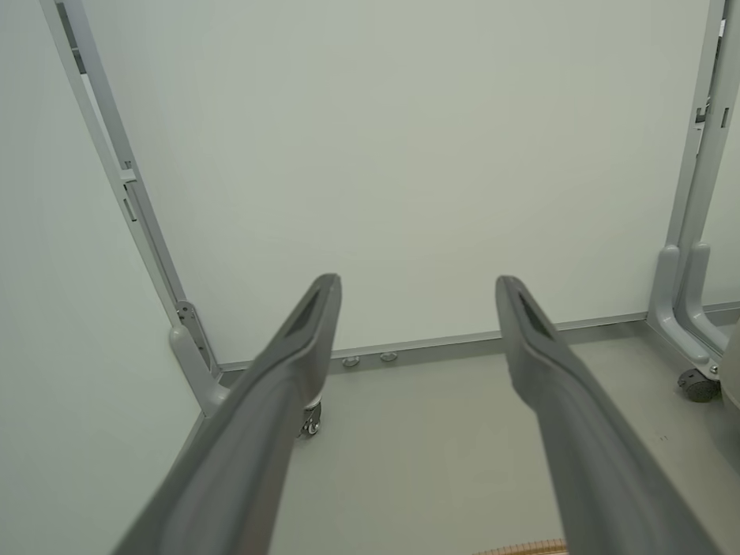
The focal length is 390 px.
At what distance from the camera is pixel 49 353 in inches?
16.36

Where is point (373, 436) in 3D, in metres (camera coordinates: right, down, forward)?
(0.009, 0.278, 0.683)

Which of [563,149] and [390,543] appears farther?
[563,149]

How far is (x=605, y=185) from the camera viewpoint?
0.635 m

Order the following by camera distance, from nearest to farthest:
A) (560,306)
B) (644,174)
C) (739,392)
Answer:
(739,392)
(644,174)
(560,306)

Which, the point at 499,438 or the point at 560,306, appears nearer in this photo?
the point at 499,438

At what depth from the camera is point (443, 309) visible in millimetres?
746

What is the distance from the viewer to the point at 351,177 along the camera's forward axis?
2.071 ft

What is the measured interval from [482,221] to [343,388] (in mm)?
429

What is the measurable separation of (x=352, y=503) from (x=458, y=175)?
536mm

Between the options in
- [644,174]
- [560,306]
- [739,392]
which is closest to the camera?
[739,392]

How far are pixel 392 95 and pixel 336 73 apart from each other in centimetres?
8.6

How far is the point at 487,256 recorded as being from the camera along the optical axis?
0.695 meters

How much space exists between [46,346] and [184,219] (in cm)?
30.0

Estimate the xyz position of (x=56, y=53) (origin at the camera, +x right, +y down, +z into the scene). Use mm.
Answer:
(-355, -254, 447)

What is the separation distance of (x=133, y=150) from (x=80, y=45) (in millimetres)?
148

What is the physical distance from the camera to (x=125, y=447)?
1.662ft

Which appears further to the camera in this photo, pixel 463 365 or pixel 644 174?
pixel 463 365

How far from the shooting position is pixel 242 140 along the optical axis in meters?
0.606

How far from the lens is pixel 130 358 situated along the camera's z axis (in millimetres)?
534

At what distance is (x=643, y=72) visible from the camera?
21.77 inches

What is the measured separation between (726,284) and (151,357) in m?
1.053

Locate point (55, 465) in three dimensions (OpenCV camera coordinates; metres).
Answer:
(-0.316, 0.190, 0.409)
